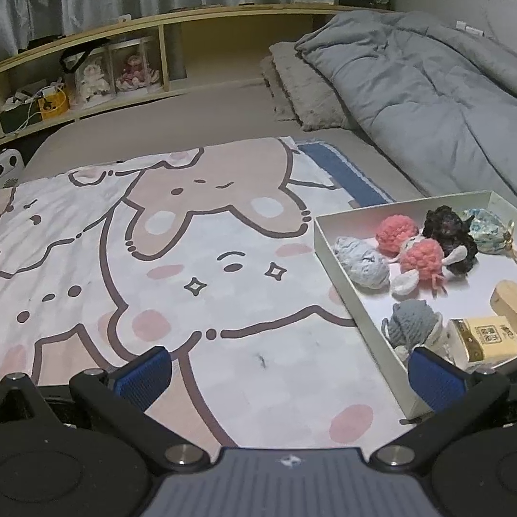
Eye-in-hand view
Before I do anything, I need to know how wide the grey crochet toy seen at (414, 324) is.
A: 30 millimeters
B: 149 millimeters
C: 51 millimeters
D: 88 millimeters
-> C: 51 millimeters
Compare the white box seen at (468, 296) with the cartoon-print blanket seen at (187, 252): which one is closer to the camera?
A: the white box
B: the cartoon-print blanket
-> A: the white box
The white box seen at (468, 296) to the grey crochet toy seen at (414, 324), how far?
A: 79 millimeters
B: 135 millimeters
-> B: 135 millimeters
